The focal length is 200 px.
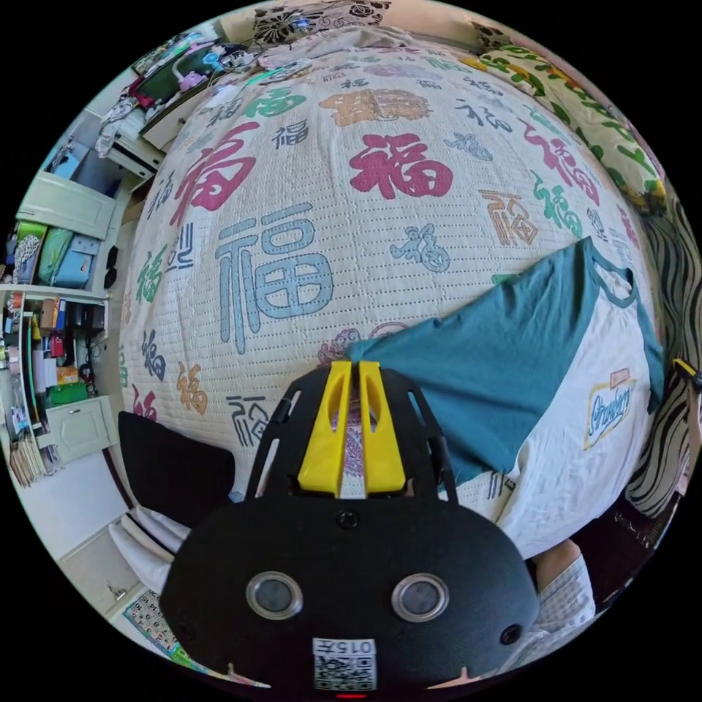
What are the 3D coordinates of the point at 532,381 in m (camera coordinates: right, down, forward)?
(0.198, 0.026, 0.175)

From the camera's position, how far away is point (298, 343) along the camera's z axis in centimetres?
20.2

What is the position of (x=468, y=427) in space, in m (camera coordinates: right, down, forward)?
(0.114, 0.069, 0.179)

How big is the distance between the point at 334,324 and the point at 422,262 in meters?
0.11

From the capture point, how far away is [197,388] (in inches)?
8.46

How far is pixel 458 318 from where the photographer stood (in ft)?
0.61

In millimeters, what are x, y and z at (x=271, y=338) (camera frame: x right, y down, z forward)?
(-86, -20, 204)

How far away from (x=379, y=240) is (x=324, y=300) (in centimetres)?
8.4

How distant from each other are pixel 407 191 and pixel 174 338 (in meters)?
0.34

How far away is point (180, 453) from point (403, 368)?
1.057 feet

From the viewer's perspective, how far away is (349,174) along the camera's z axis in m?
0.18

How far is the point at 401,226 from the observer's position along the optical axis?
0.19m

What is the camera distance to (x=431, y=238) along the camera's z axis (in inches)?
7.25

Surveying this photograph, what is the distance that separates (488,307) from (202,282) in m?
0.33

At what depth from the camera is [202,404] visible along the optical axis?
21.6 centimetres

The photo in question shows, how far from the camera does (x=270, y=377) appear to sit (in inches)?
8.09

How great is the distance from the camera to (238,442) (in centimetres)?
21.6

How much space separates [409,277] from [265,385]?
0.19 m
